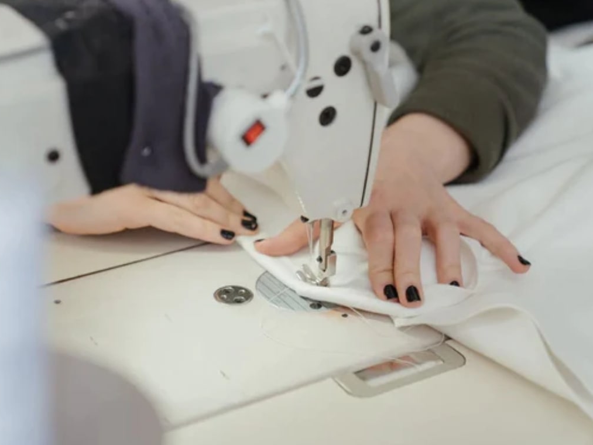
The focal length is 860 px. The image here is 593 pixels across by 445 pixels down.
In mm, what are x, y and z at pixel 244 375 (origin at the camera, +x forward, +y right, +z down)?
(610, -37, 108)

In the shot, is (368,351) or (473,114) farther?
(473,114)

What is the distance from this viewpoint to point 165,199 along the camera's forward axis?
0.78 m

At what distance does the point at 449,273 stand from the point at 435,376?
105 millimetres

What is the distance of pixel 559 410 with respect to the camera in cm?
60

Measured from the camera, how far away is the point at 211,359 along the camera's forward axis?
0.62 metres

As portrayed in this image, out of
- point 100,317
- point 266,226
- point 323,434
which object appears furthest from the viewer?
point 266,226

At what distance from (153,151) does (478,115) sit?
0.51 metres

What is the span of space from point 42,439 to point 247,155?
18cm

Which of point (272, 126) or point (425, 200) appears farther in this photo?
point (425, 200)

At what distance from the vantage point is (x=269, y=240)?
0.76m

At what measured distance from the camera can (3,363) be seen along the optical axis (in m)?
0.39

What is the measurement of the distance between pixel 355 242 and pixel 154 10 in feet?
1.17

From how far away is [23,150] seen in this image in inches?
16.6

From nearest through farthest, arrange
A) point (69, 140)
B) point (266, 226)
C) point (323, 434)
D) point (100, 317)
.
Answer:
point (69, 140), point (323, 434), point (100, 317), point (266, 226)

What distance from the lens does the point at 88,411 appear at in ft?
1.86

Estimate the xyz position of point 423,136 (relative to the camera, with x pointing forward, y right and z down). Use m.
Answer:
(0.86, 0.13, -0.09)

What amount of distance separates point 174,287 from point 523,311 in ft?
0.91

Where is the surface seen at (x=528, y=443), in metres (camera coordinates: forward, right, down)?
(0.57, 0.15, 0.14)

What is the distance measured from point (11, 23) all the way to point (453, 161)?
524mm

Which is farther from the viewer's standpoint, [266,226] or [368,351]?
[266,226]

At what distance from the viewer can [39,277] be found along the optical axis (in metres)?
0.42

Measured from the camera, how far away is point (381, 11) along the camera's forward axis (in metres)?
0.54
